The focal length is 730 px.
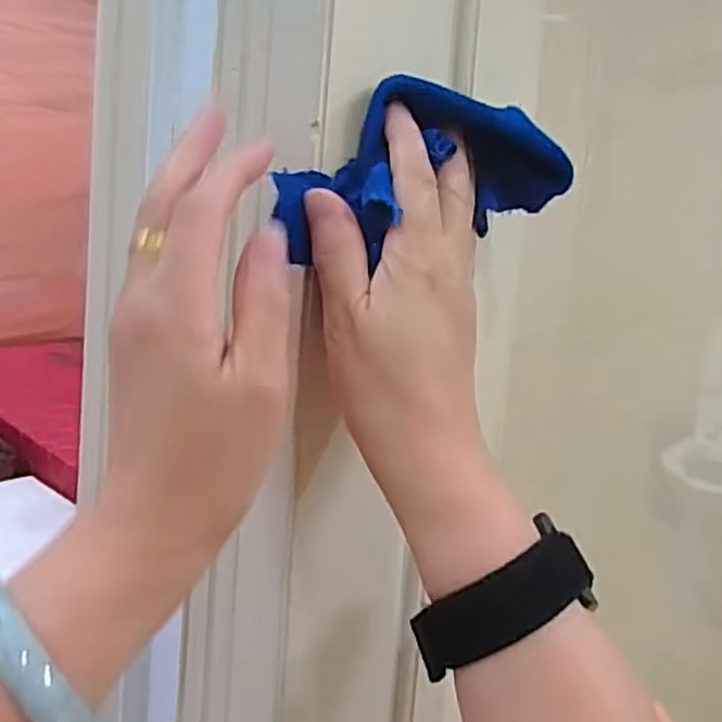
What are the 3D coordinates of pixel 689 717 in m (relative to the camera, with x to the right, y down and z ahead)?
(0.718, 0.767, 1.665)

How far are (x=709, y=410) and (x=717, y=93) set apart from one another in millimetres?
975

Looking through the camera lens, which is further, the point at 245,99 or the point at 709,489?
the point at 709,489

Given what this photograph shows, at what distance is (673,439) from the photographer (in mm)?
2238

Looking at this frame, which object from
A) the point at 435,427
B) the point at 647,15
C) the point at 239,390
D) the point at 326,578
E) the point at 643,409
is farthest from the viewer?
the point at 643,409

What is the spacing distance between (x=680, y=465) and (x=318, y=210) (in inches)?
85.21

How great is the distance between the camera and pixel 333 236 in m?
0.277

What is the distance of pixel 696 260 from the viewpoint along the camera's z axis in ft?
7.310

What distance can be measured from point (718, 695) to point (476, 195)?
170.8 cm

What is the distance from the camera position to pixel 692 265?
223.6 centimetres

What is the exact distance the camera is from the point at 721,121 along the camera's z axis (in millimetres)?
2144

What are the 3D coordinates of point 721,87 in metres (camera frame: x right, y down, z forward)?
(1.114, -0.845, 2.140)

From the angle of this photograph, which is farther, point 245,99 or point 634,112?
point 634,112

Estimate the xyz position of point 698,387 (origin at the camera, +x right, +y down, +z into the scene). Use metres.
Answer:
(1.036, 0.074, 2.227)

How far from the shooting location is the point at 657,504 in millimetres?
1873

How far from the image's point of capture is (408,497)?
0.866 ft

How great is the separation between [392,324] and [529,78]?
20.4 cm

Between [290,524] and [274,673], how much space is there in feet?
0.231

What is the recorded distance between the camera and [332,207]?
279mm

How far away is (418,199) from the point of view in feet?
0.918

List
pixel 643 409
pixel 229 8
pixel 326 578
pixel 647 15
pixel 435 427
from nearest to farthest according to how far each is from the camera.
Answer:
pixel 435 427 < pixel 229 8 < pixel 326 578 < pixel 647 15 < pixel 643 409

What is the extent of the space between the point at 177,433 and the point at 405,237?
0.112 metres

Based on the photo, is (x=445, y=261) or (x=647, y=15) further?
(x=647, y=15)
